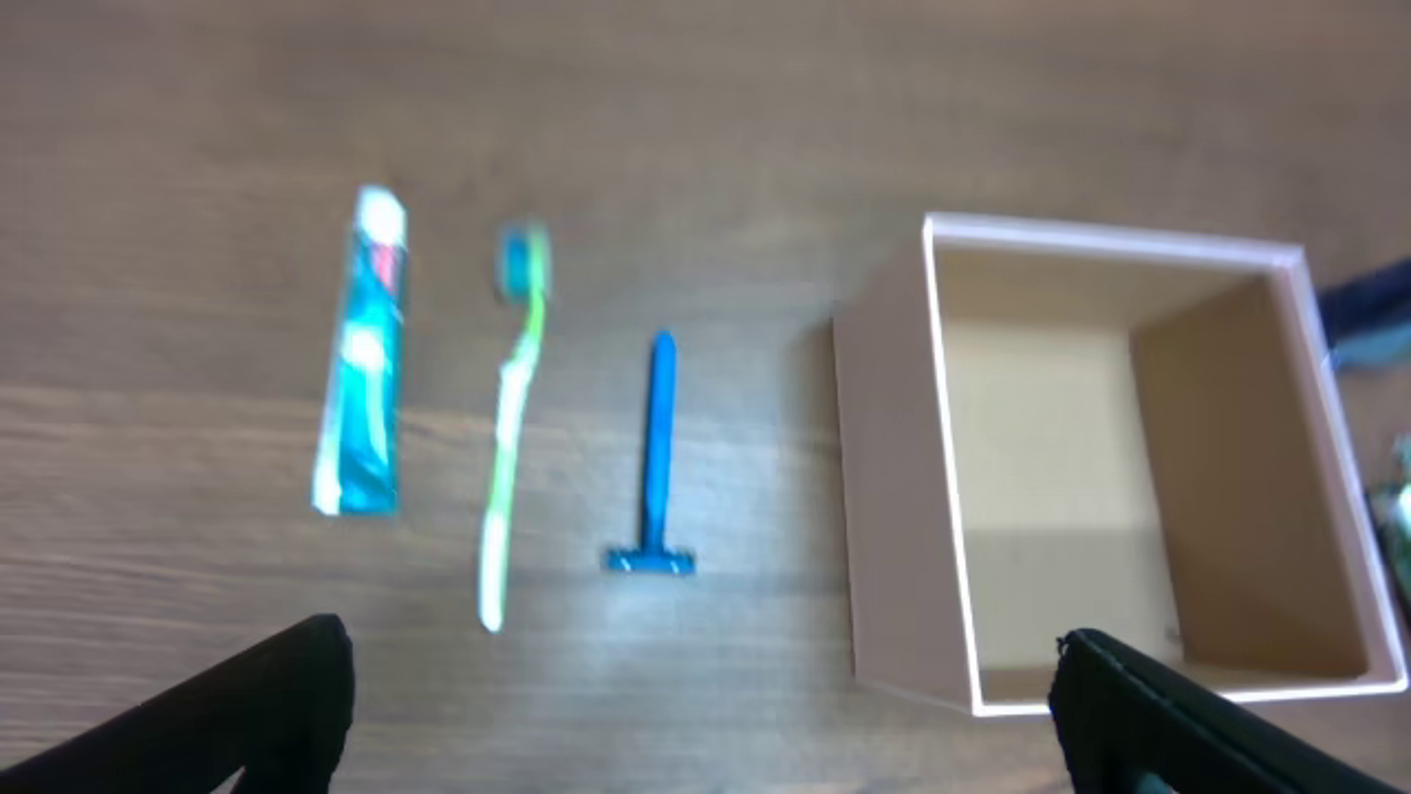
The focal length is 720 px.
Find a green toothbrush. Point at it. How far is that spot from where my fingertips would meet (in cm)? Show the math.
Where the fingertips would meet: pixel (701, 652), depth ≈ 9.5 cm
Green toothbrush: pixel (525, 252), depth ≈ 35.9 cm
Forward = object depth - fingertip depth = 35.9 - 9.5 = 26.4 cm
Right of the fingertips ≈ -9.0 cm
Down from the fingertips ≈ -10.7 cm
Total distance = sqrt(forward^2 + right^2 + down^2) = sqrt(26.4^2 + (-9.0)^2 + (-10.7)^2) = 29.9 cm
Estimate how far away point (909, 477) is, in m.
0.29
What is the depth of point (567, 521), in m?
0.33
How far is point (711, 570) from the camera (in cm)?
33.6
